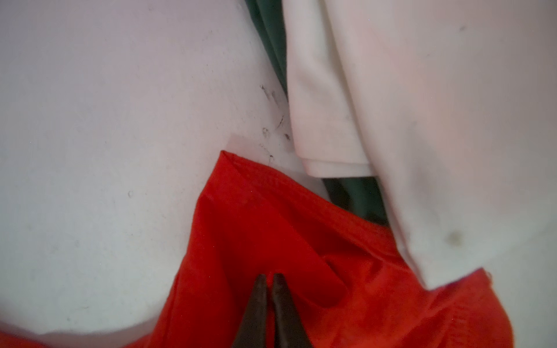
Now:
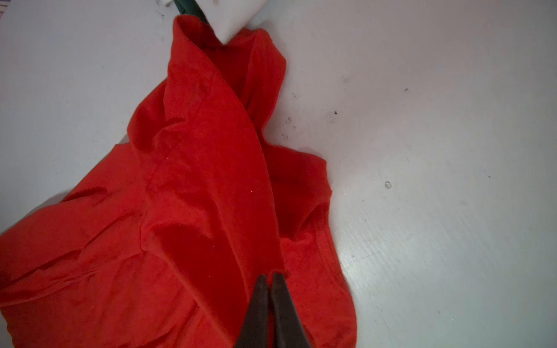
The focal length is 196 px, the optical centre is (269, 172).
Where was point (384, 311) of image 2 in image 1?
out of view
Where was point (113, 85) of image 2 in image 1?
[140, 232]
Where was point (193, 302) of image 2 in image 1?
out of view
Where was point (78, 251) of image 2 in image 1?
out of view
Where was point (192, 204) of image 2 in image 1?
out of view
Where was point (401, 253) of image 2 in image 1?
out of view
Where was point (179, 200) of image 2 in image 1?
out of view
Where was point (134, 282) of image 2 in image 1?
out of view
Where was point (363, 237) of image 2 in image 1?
out of view
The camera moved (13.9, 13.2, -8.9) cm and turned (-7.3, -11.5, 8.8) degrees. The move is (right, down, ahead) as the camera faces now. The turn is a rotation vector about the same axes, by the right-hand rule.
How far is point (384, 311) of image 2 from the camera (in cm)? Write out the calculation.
In image 1: out of view, so can't triangulate
Depth ~ 17.5 cm
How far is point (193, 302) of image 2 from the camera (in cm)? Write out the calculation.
In image 1: out of view, so can't triangulate
Depth ~ 22.7 cm
